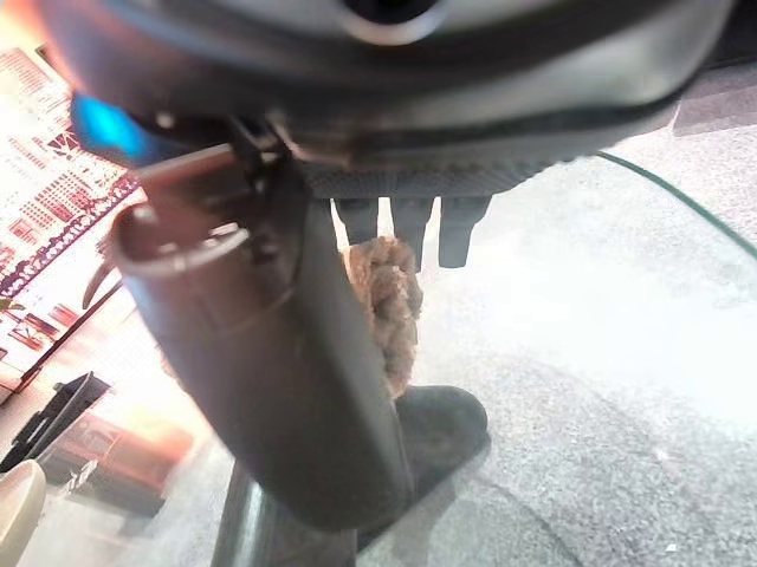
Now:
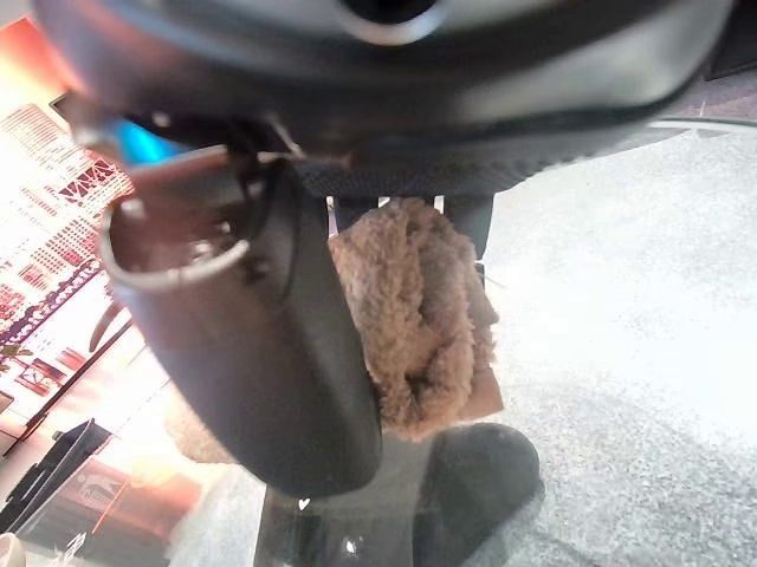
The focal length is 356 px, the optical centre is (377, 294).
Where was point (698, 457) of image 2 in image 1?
[618, 422]
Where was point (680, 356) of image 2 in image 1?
[619, 336]
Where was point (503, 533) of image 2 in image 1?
[453, 478]
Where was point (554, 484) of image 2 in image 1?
[499, 440]
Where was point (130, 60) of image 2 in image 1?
on the gripper
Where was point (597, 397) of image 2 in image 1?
[545, 369]
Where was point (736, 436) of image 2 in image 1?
[652, 406]
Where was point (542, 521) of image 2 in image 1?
[485, 469]
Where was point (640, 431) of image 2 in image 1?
[575, 398]
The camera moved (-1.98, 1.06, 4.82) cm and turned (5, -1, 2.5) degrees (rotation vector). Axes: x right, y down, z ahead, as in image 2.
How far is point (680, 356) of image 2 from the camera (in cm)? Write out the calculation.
Same point in image 1: (619, 336)
Lens distortion: small
With the camera's turn undone = (619, 336) rotated by (-5, 1, -2.5) degrees = (634, 358)
Disparity in x = 634 - 680 = -46 px
Pixels from centre = 634 - 377 = 257 px
Depth = (focal length · move right - pixels from centre · move ahead) / disparity = (356 · (-1.98) - 257 · 4.82) / (-46) = (-704.88 - 1238.74) / (-46) = -1943.62 / (-46) = 42.3 cm
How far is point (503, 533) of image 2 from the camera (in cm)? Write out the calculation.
Same point in image 1: (453, 478)
Lens distortion: small
With the camera's turn undone = (453, 478) rotated by (-5, 1, -2.5) degrees = (473, 516)
Disparity in x = 473 - 503 = -30 px
Pixels from centre = 473 - 377 = 96 px
Depth = (focal length · move right - pixels from centre · move ahead) / disparity = (356 · (-1.98) - 96 · 4.82) / (-30) = (-704.88 - 462.72) / (-30) = -1167.6 / (-30) = 38.9 cm
